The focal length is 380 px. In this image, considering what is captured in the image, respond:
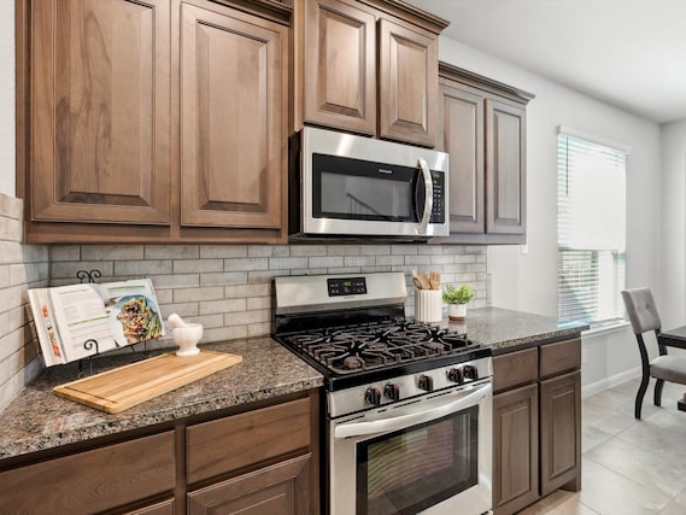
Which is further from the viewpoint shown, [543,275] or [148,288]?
[543,275]

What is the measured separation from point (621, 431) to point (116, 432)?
3.31 metres

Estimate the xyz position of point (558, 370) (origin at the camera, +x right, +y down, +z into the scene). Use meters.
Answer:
(1.12, 0.59, 1.94)

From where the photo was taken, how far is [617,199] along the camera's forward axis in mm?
3684

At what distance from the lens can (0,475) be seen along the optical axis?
33.3 inches

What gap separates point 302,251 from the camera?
1.94m

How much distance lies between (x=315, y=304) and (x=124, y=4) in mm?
1381

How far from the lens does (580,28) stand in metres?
2.38

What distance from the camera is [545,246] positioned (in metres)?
3.03

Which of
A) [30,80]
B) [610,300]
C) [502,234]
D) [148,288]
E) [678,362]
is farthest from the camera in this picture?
[610,300]

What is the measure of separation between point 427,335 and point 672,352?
4.25 metres

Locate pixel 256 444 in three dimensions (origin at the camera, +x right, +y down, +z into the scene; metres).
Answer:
(-0.27, 0.58, 1.16)

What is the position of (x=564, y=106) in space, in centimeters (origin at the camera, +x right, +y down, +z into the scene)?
(190, -129, 322)

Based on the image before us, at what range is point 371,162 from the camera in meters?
1.64

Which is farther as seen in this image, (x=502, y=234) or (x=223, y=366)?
(x=502, y=234)

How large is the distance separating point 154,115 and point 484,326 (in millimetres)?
1806

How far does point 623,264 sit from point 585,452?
2.15 meters

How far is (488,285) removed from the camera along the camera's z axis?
2653 millimetres

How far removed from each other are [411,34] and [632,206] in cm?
336

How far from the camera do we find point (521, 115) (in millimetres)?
2368

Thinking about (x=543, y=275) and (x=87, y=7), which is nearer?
(x=87, y=7)

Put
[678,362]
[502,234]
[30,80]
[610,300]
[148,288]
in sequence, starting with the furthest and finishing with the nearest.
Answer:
[610,300], [678,362], [502,234], [148,288], [30,80]

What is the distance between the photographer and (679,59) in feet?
9.11
